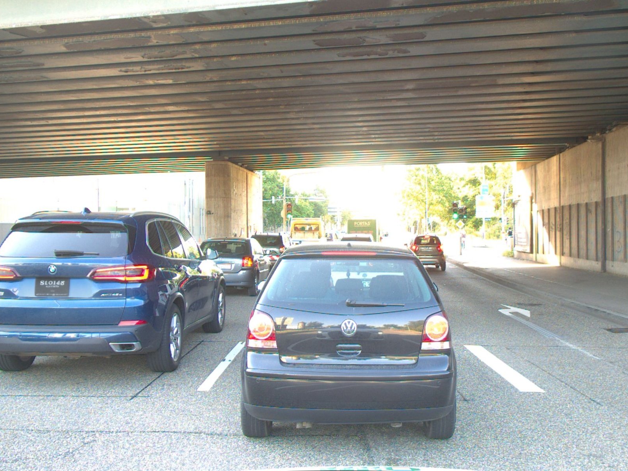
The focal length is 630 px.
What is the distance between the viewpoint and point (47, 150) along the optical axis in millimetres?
27999

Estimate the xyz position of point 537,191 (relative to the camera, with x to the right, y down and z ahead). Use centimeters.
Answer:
(1093, -205, 3053)

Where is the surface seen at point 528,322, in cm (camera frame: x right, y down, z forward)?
(391, 151, 1142)

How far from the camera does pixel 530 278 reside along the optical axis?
785 inches

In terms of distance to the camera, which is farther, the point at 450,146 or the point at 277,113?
the point at 450,146

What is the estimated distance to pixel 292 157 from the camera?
31.9 meters

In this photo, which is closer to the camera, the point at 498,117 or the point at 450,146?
the point at 498,117

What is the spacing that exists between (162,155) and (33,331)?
26.5 meters

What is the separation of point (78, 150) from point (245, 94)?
48.1 feet

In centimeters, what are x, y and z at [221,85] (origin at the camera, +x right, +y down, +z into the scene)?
(-231, -356, 1589)

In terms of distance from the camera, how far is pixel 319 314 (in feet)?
14.3

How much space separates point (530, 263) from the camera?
2882 cm

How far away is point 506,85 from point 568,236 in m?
11.5

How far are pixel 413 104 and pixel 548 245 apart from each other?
45.6 ft

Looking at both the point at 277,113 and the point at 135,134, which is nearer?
the point at 277,113

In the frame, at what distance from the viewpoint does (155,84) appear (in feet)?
51.2

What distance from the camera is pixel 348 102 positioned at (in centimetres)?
1834

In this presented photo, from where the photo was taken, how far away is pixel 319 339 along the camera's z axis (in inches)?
171

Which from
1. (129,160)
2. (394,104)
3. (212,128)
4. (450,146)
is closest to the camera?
(394,104)

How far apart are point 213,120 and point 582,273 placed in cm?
1308

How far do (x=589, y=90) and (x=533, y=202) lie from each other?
1537cm

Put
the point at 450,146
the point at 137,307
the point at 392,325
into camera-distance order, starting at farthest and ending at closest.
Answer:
the point at 450,146 → the point at 137,307 → the point at 392,325

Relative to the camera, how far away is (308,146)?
27226 mm
